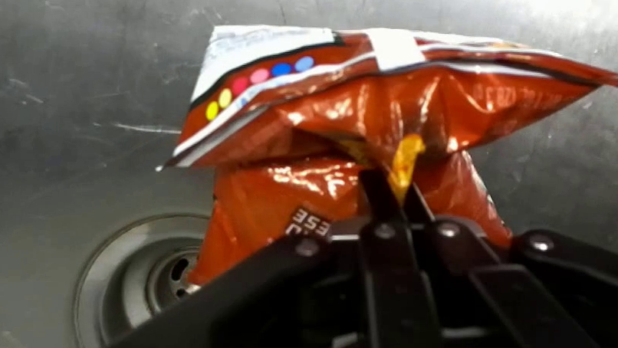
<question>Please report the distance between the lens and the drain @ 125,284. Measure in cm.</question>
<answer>28.4 cm</answer>
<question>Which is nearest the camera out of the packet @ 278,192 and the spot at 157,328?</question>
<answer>the spot at 157,328</answer>
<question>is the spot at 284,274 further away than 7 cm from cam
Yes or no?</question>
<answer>yes</answer>
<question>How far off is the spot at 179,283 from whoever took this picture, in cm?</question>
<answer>28.4 cm</answer>
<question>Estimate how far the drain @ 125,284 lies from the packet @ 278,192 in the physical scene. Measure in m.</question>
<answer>0.164 m</answer>
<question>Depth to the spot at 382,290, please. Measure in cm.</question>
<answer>10.0 cm</answer>
